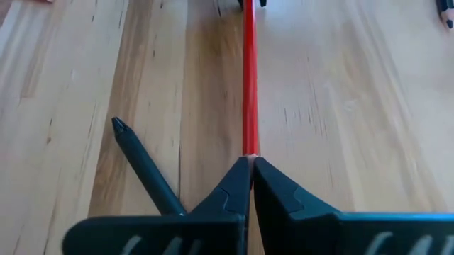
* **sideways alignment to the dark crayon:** left: 53 millimetres
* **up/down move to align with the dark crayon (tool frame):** down: 4 millimetres
